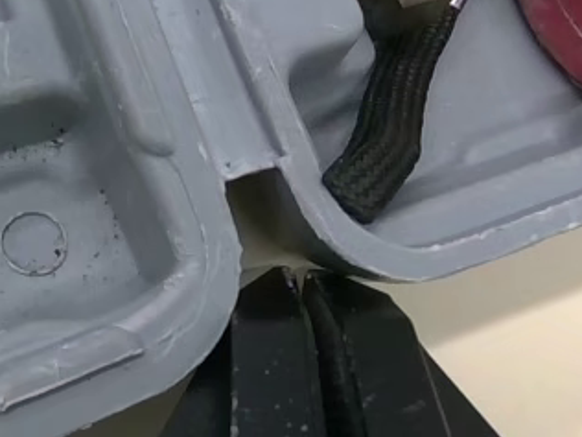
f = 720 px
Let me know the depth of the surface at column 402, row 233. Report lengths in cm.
Approximately 8.5 cm

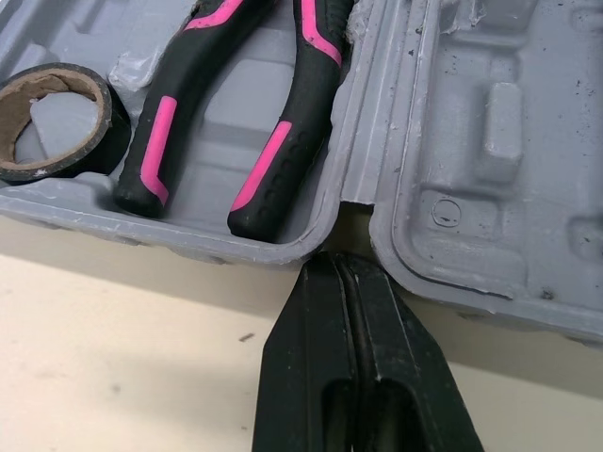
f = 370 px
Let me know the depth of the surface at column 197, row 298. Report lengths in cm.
Approximately 10.5 cm

